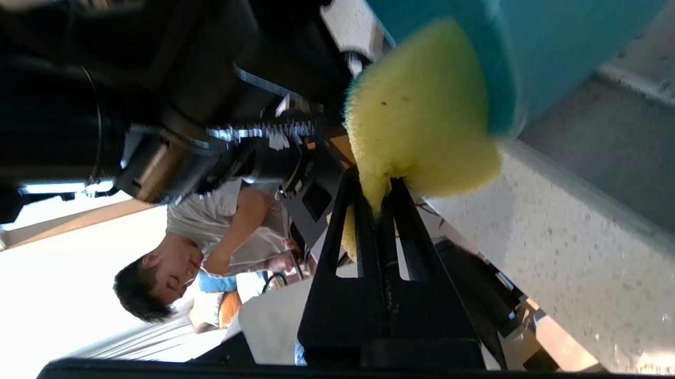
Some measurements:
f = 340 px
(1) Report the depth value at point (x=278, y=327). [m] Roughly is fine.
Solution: 0.28 metres
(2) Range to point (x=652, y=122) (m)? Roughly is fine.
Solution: 0.30 metres
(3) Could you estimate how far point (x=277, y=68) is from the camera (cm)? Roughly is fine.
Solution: 12 centimetres
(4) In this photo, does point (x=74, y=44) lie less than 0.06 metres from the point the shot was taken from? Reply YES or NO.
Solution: NO
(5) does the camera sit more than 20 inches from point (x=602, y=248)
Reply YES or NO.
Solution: NO
